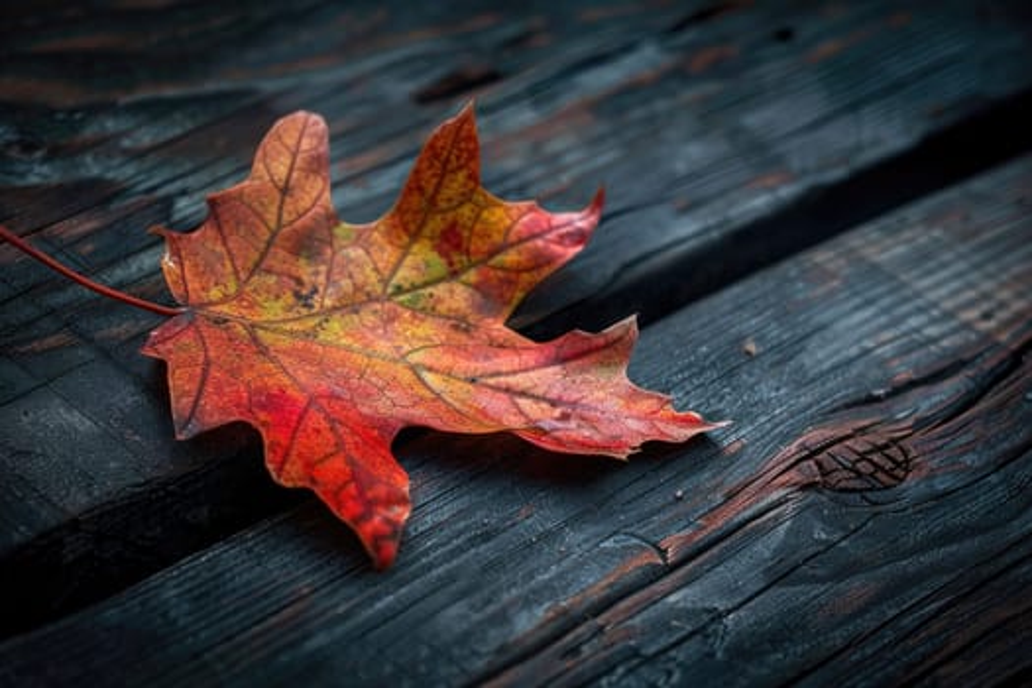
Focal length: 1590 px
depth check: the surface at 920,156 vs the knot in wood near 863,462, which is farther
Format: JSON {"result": "surface at 920,156"}
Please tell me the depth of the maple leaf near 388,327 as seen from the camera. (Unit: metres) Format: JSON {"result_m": 0.309}
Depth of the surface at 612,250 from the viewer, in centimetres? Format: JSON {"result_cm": 35.6}
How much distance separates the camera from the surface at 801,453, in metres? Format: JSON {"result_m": 0.308}
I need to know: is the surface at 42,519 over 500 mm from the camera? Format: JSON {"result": false}
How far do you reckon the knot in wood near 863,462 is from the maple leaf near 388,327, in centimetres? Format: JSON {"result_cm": 9.5}
